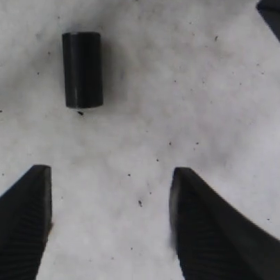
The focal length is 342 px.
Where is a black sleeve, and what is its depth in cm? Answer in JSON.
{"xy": [82, 69], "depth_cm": 14.6}
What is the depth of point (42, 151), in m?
0.163
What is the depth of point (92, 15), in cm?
15.9
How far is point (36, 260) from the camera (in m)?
0.100
